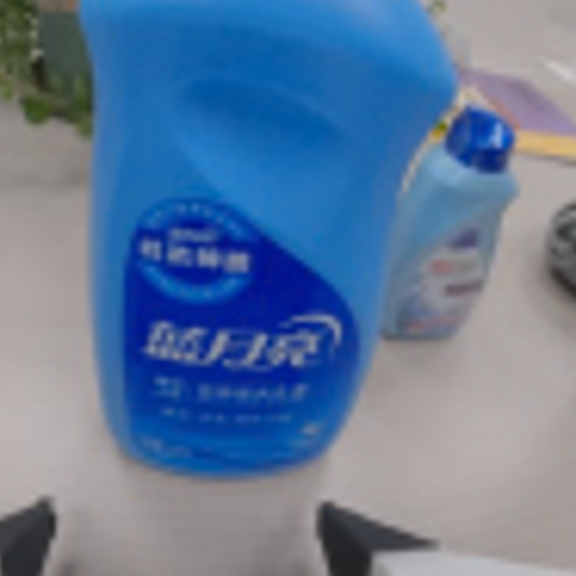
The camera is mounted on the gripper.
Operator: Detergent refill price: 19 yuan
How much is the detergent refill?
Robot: The detergent refill costs 19 yuan.
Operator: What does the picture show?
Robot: Two blue bottles with printed labels stand on a pale surface, with some green leaves behind them and dark gripper tips at the bottom edge.
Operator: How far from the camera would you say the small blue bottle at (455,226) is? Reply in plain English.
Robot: 0.209 m, roughly.
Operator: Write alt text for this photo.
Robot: A robot gripper's view of a big blue bottle and a smaller light blue one on a pale tabletop.
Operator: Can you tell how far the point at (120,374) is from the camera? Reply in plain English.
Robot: It's 0.150 m away.
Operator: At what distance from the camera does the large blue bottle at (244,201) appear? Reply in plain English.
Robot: Somewhere near 0.110 m.
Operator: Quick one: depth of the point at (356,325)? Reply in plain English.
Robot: Somewhere near 0.146 m.
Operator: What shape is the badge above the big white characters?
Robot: Round
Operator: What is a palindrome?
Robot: A palindrome is a word or phrase that reads the same forwards and backwards.
